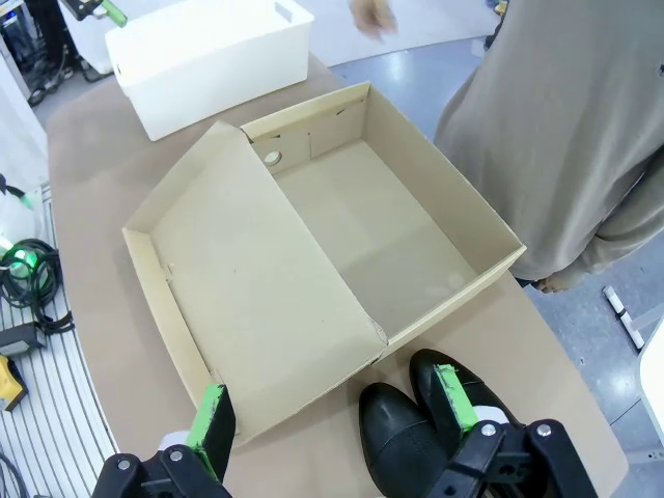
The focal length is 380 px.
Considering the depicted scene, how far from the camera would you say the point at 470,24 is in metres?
2.788

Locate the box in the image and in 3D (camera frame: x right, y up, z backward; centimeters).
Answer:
[384, 229], at (7.8, 4.1, -54.7)

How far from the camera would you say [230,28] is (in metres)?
0.682

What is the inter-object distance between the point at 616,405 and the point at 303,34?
73.03 inches

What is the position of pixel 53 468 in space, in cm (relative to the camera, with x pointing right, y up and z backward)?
(-49.6, -37.5, -45.9)

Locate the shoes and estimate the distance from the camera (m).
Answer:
(410, 437), 0.373 m

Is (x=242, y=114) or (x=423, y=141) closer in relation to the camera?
(x=423, y=141)

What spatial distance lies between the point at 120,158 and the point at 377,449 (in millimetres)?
622

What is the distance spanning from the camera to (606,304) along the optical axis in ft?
4.903

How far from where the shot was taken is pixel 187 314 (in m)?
0.467

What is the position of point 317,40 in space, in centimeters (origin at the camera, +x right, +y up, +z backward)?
(-9.0, 147.9, -227.0)

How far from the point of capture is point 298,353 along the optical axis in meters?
0.385

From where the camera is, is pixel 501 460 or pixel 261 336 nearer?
pixel 501 460

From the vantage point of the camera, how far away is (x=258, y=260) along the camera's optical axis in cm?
42.3

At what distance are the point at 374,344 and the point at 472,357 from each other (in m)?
0.193

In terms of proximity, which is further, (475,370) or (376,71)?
(376,71)

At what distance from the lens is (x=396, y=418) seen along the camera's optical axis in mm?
389

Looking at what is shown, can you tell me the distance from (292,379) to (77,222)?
1.483ft

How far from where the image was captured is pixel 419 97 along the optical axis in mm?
2179
